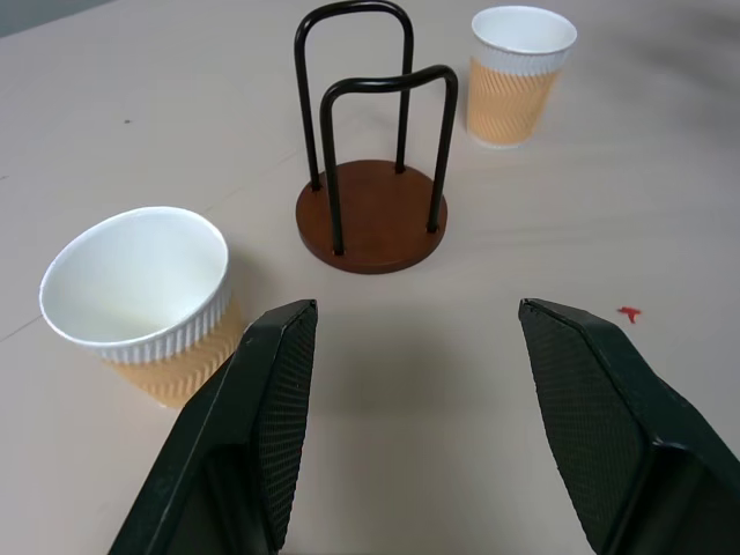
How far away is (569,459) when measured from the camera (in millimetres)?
80

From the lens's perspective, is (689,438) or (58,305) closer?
(689,438)

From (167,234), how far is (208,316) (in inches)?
2.15

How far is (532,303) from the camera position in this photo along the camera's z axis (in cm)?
10.3

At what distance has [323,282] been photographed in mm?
294

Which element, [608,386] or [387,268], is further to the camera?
[387,268]

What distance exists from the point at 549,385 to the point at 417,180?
26.8cm

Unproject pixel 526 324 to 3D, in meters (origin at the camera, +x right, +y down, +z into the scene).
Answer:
(0.036, 0.010, 0.105)

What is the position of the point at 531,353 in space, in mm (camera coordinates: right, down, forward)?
(36, 17, 102)

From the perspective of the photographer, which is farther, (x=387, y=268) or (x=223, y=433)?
(x=387, y=268)

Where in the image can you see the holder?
[371, 214]

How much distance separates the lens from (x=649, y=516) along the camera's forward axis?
0.208ft

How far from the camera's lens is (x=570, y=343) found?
79 millimetres

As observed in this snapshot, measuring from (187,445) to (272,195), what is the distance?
298mm

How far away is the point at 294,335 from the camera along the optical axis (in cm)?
8.2

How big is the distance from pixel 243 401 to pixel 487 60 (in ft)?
1.08

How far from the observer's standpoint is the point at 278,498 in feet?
0.23

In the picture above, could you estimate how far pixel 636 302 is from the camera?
0.898 feet
